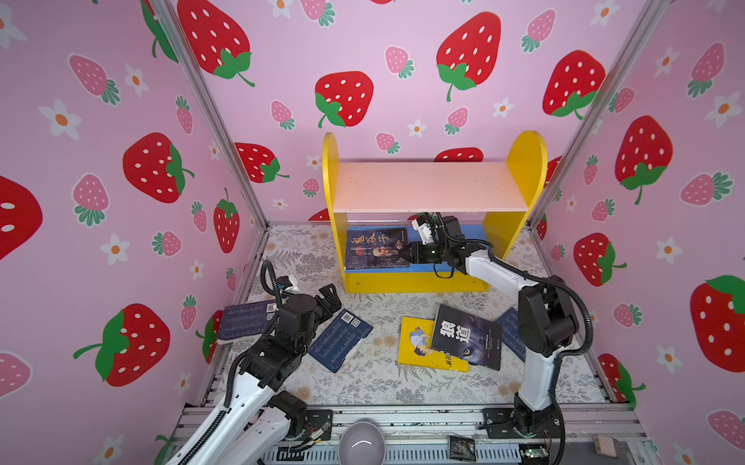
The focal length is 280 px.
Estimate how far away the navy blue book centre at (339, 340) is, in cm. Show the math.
Edges: (320, 362), (358, 318)
Physical span: about 17.6 cm
Span in pixels = sqrt((358 - 320)^2 + (362 - 318)^2) = 58 px
Depth = focal length * physical span / span in pixels = 280 * 17.6 / 58 = 85.0 cm
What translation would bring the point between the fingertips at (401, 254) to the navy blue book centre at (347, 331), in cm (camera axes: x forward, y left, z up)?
-0.9, 17.7, -25.2
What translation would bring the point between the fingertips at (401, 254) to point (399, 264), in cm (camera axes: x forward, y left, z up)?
-2.7, 0.8, -3.3
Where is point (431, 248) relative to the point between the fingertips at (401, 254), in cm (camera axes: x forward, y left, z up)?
-10.5, -8.2, 1.7
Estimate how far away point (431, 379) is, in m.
0.83
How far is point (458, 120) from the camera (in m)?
0.94
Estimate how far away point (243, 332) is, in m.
0.91
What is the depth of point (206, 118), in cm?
88.5
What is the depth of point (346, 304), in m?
0.99
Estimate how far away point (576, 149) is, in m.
0.98
